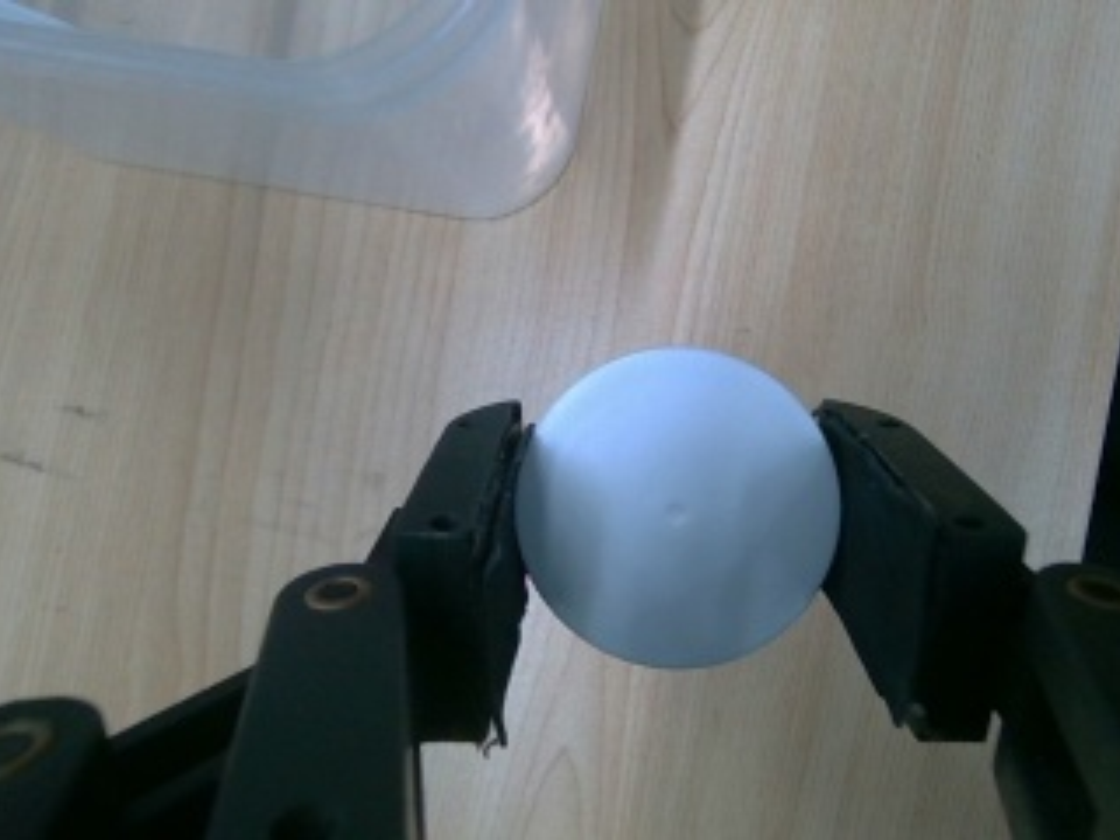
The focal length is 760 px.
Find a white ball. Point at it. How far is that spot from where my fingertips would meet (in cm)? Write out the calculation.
Where the fingertips would meet: at (656, 470), depth ≈ 11.4 cm
White ball: at (677, 505), depth ≈ 7.9 cm
Ahead = object depth − fingertip depth = 7.9 − 11.4 = -3.5 cm
Right of the fingertips ≈ -0.1 cm
Down from the fingertips ≈ 0.1 cm
Distance = √(ahead² + right² + down²) = √((-3.5)² + (-0.1)² + 0.1²) = 3.5 cm
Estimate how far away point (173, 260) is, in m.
0.235
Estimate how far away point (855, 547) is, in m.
0.083
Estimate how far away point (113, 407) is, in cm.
23.8
